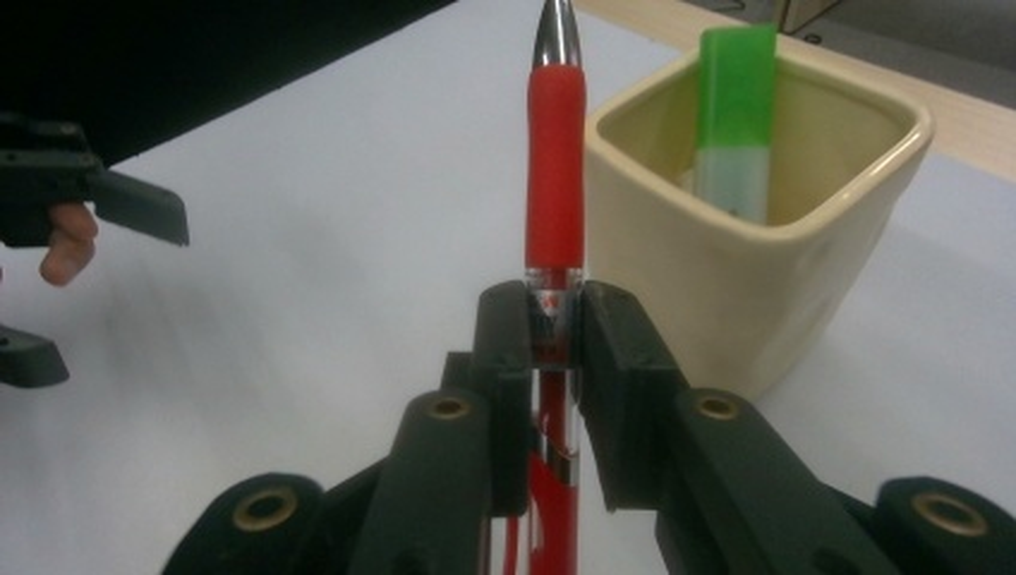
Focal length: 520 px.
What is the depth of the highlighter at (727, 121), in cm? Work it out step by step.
Real size ≈ 2.4 cm
Edge pixels: (699, 120), (771, 123)
Apparent size = √((771 − 699)² + (123 − 120)²) = 72 px
Distance from the camera = focal length × real size ÷ apparent size = 520 × 2.4 ÷ 72 = 17.3 cm
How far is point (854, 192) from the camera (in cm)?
13.5
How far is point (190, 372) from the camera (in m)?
0.272
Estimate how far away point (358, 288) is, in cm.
29.2
